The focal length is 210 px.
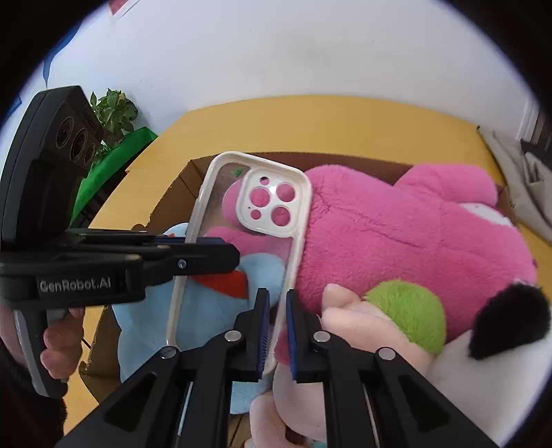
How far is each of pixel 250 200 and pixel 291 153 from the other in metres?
0.113

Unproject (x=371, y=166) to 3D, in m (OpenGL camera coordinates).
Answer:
(0.100, 0.076, -0.200)

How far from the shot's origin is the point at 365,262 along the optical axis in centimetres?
11.2

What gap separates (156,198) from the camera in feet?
1.282

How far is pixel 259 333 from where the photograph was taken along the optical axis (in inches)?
3.19

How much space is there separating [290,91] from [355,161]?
0.539 meters

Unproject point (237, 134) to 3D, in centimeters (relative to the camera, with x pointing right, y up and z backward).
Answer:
(-9.6, 25.3, -46.5)

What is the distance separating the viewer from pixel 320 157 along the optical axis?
0.214 metres

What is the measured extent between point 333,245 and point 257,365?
78 mm

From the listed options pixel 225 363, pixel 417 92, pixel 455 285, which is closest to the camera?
pixel 225 363

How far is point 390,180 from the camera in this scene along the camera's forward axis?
0.200m

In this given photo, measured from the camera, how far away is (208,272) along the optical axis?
0.113 metres

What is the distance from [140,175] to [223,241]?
53.0cm

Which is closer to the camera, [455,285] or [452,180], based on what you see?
[455,285]

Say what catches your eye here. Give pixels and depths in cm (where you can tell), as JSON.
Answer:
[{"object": "green tuft", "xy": [396, 310], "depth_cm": 9.3}, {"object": "pink plush", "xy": [396, 234], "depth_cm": 11.2}, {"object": "white panda plush", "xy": [483, 361]}, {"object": "yellow wooden table", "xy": [310, 124], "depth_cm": 42.4}, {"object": "red band", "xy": [231, 284]}]

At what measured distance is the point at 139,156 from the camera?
0.593m

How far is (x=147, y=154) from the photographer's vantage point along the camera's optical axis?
576 mm

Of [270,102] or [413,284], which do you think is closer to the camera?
[413,284]
